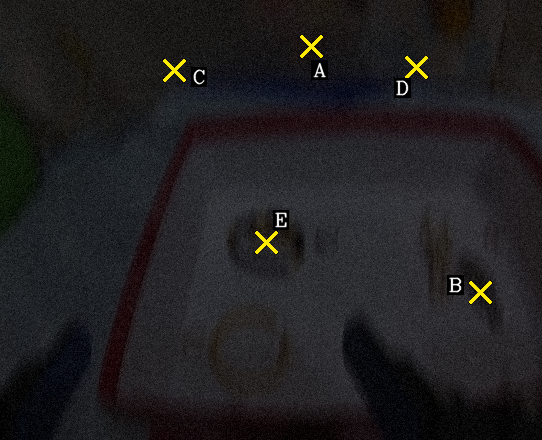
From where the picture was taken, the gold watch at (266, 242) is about 12 inches away.
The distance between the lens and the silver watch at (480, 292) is 10 inches.
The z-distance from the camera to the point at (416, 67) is 15 inches.
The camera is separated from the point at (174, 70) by 15 inches.
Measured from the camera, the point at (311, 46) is 15 inches away.
